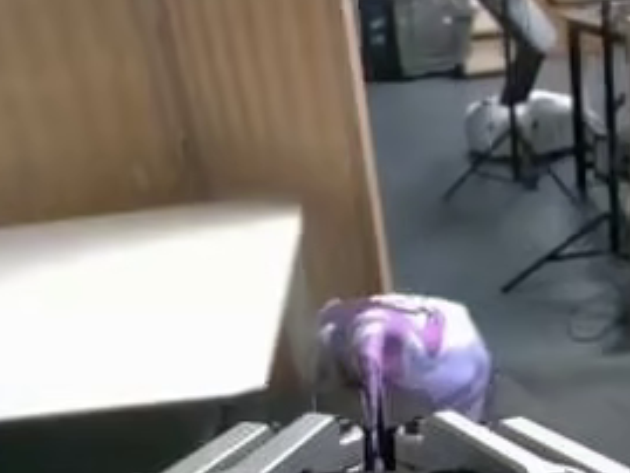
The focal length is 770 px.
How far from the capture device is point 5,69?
4.510ft

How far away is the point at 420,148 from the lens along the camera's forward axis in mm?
4398

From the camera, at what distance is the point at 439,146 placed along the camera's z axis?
4.395 metres

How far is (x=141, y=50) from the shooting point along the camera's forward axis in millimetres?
1381

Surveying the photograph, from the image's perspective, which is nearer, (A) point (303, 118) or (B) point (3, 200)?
(A) point (303, 118)

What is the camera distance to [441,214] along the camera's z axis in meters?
3.370

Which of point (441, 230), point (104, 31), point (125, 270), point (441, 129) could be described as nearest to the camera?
point (125, 270)

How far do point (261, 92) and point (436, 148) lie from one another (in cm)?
326.6

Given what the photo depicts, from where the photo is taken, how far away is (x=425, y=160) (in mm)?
4182

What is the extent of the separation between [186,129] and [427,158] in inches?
113.86

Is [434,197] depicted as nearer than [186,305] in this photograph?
No

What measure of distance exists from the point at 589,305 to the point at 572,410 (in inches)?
76.49

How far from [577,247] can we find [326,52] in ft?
6.740

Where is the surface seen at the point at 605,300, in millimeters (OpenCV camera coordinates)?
(924, 203, 2413)

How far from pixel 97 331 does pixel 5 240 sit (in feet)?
1.471

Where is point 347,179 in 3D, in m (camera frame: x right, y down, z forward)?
(0.048, -0.083, 1.099)

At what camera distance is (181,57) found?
4.426 feet

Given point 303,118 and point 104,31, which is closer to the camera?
point 303,118

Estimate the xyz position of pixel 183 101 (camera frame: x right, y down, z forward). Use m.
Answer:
(-0.236, -0.245, 1.397)

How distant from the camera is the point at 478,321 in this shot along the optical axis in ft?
7.924

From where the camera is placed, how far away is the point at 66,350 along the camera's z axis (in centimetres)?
81.4

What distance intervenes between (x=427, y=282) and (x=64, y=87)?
5.466 feet

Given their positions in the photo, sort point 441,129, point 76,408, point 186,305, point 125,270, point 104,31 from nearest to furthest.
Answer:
point 76,408 → point 186,305 → point 125,270 → point 104,31 → point 441,129
